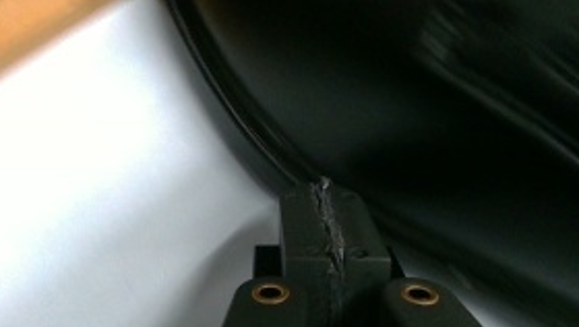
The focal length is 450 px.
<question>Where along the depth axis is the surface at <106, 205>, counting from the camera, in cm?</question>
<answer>About 12.8 centimeters.</answer>
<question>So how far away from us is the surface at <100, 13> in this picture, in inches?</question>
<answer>About 6.2 inches.</answer>
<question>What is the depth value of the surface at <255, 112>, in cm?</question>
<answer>About 12.8 centimeters.</answer>
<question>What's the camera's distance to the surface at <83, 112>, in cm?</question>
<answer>About 14.1 centimeters.</answer>
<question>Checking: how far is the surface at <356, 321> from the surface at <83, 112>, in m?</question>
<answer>About 0.109 meters.</answer>
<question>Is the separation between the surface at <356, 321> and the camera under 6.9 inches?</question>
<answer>Yes.</answer>
